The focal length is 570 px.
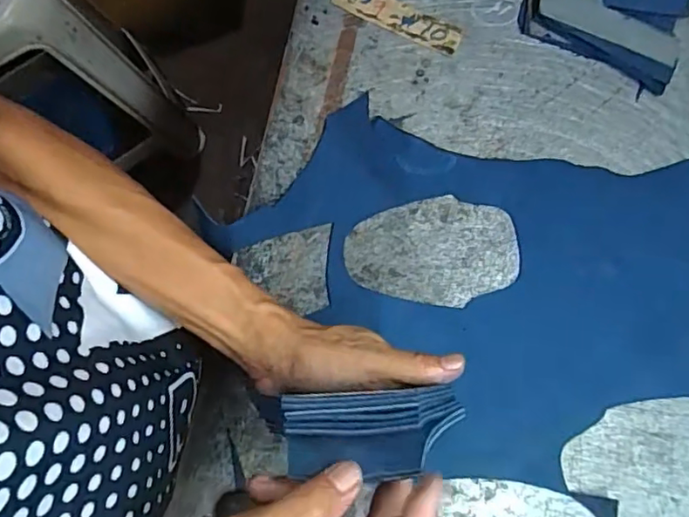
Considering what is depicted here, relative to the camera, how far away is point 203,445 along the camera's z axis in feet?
1.503

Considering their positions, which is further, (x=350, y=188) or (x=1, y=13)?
(x=1, y=13)

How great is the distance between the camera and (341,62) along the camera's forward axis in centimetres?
52.2

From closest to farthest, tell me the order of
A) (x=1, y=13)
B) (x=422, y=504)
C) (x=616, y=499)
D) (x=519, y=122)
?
(x=422, y=504)
(x=616, y=499)
(x=519, y=122)
(x=1, y=13)

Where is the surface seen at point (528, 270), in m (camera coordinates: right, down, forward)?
(0.157, 0.009, 0.490)

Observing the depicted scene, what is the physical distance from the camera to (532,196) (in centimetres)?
49.8

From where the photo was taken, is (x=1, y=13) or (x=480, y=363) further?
(x=1, y=13)

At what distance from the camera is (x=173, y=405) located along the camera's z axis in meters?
0.374

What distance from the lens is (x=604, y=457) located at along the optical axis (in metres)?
0.465

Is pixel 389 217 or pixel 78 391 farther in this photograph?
pixel 389 217

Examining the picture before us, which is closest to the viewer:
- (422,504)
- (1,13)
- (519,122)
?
(422,504)

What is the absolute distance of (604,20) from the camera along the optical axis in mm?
513

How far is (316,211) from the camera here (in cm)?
49.5

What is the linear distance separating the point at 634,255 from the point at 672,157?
103 millimetres

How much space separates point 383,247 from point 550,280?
14.5cm

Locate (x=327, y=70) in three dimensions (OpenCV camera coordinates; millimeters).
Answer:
(-15, -175, 517)

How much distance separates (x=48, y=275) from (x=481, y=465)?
1.107 ft

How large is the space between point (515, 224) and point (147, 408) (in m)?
0.327

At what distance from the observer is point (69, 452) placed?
27.5 cm

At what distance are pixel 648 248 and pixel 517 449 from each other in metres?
0.201

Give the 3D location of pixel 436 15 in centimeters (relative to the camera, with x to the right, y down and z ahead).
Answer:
(8.8, -23.3, 53.1)

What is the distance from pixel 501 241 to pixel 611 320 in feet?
0.360

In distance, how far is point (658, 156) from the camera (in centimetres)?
50.8
